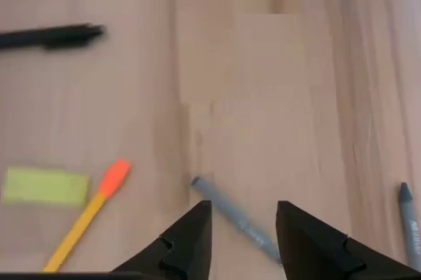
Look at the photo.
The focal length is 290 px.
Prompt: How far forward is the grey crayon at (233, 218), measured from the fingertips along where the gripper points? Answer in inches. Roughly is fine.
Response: 3 inches

